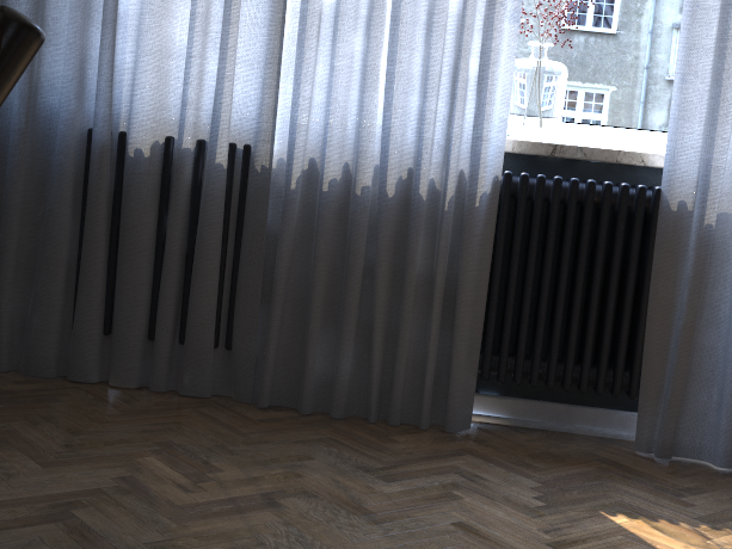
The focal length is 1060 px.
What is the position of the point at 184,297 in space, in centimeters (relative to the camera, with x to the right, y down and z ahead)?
(-53, 7, 307)

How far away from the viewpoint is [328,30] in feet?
9.63

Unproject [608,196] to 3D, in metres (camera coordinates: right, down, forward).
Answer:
(0.67, -0.22, 2.91)

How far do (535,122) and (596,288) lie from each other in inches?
20.0

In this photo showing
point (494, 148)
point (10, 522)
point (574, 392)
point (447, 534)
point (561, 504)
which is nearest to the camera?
point (10, 522)

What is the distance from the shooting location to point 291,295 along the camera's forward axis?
3.02m

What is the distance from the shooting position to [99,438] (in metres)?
2.58

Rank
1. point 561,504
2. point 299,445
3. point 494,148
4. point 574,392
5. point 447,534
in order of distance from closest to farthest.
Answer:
point 447,534 < point 561,504 < point 299,445 < point 494,148 < point 574,392

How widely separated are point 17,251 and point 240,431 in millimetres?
905

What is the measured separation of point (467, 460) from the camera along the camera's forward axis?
272 cm

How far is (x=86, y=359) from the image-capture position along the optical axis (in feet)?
10.2

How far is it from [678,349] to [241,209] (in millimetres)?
1274

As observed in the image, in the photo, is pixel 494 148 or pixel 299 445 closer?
pixel 299 445

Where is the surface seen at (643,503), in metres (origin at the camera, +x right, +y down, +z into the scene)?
(0.65, 0.54, 2.51)

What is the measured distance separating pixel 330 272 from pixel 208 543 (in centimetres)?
113

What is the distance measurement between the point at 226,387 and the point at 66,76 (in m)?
1.00

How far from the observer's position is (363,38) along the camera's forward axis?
293cm

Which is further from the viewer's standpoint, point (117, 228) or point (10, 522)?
point (117, 228)

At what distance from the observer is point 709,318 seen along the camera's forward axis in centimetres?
290

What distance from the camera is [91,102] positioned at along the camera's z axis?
10.0 feet

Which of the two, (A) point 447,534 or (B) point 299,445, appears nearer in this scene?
(A) point 447,534

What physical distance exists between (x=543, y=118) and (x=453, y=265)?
503 mm

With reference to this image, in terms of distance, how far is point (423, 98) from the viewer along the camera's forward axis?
2884mm
